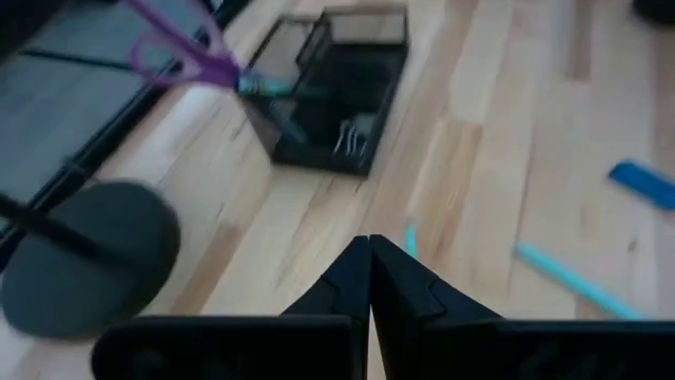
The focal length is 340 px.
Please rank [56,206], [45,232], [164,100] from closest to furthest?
1. [45,232]
2. [56,206]
3. [164,100]

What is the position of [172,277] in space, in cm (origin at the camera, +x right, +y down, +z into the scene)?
(-14.8, 7.4, 30.0)

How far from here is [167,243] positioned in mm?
301

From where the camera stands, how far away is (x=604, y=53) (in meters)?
0.360

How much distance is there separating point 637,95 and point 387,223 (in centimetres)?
27.2

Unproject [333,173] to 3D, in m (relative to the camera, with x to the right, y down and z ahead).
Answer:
(-0.006, -0.019, 0.331)

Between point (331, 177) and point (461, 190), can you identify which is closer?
point (461, 190)

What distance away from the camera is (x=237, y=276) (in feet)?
0.952

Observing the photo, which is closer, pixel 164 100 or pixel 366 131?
pixel 366 131

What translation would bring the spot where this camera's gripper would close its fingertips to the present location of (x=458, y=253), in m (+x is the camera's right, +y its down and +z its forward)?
(0.083, 0.028, 0.158)

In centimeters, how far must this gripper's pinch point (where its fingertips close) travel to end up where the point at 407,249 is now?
17.6

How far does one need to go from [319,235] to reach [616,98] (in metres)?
0.313

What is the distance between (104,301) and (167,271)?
0.049 m

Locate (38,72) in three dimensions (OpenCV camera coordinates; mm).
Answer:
(-1945, -782, 2181)

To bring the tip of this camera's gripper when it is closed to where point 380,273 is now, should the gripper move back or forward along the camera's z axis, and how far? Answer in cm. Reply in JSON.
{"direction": "back", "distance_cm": 2.5}

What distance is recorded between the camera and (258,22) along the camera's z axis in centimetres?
51.4

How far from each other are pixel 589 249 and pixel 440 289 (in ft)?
0.814

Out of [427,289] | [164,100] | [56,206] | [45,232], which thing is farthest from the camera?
[164,100]

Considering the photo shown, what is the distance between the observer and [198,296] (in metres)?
0.286

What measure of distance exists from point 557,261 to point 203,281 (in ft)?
0.932

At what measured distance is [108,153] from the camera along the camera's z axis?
0.404 m

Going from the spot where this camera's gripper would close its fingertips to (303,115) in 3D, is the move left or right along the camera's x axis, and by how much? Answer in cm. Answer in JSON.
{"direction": "left", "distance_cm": 4.3}

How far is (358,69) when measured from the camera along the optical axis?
38.0 centimetres

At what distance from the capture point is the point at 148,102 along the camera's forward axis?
1.439 ft

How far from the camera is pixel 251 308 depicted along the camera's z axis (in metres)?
0.272

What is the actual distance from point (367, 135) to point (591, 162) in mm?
197

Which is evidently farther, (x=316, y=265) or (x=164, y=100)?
(x=164, y=100)
